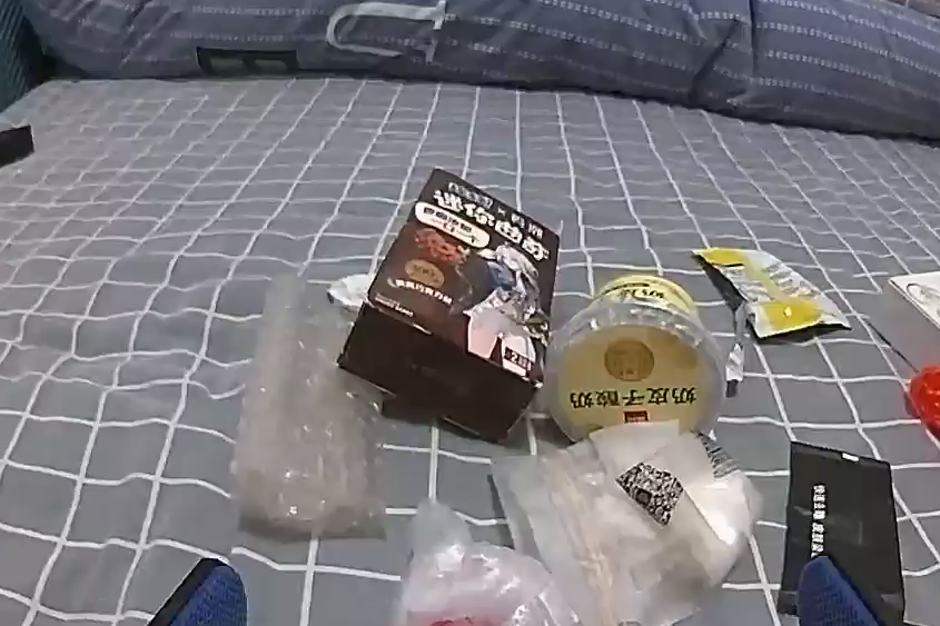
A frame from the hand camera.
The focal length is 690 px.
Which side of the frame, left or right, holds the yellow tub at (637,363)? right
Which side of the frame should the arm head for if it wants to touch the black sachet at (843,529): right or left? right
